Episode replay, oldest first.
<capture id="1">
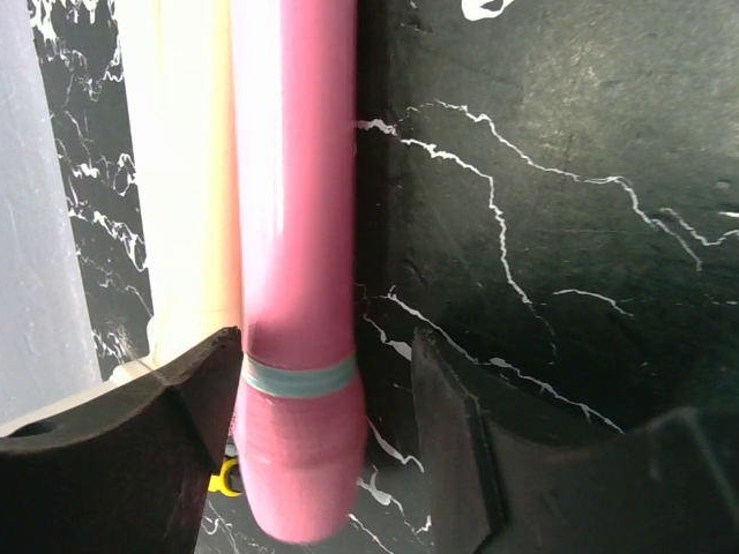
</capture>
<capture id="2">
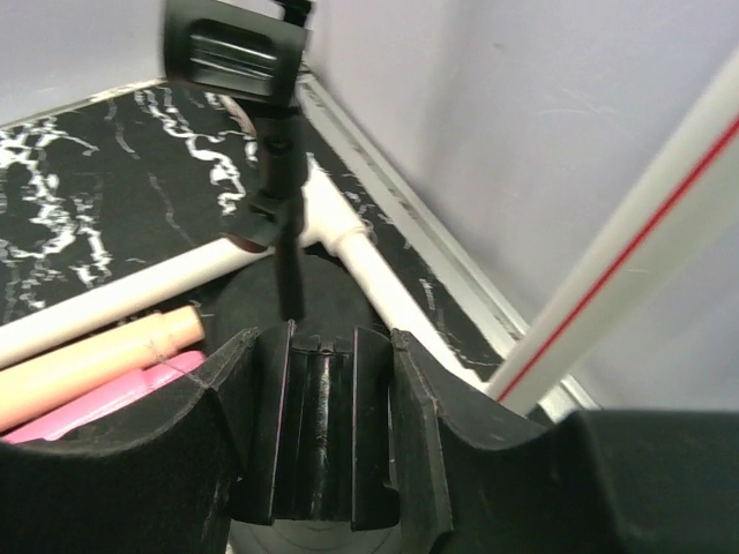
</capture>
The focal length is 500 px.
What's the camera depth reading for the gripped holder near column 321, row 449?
around 11.9 cm
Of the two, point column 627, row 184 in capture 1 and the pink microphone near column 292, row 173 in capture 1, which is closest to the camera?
point column 627, row 184 in capture 1
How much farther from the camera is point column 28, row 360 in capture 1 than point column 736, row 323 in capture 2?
17.9 cm
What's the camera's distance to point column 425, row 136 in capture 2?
around 42.2 cm
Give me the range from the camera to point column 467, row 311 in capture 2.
around 38.2 cm
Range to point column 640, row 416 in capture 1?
around 11.3 cm
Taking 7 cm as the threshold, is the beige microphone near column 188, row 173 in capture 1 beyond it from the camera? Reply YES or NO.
YES
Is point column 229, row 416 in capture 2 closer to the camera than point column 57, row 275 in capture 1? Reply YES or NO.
YES
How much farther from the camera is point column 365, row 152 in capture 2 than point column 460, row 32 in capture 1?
36.0 cm
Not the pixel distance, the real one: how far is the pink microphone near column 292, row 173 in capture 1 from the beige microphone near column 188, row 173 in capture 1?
around 4.4 cm
